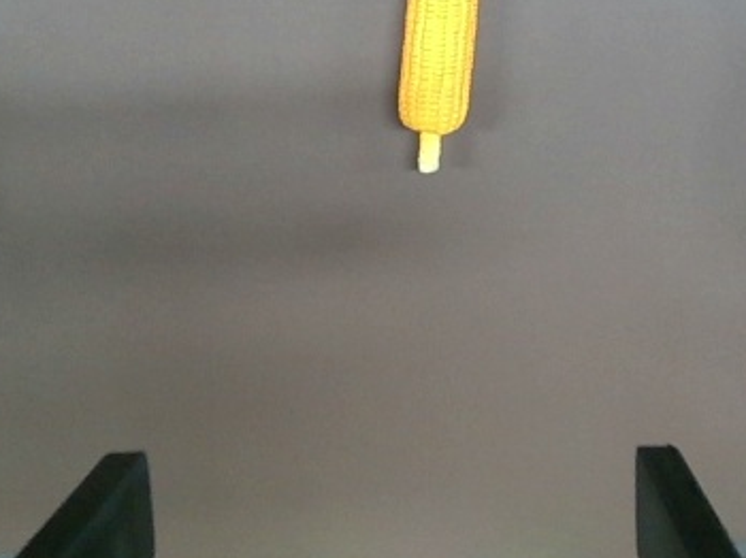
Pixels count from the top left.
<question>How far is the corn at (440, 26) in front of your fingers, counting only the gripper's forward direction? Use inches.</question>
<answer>15.8 in forward.</answer>
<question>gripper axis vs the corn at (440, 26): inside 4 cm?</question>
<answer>nope</answer>
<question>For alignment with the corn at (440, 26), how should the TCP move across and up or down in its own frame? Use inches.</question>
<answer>0.3 in right and 4.0 in up.</answer>
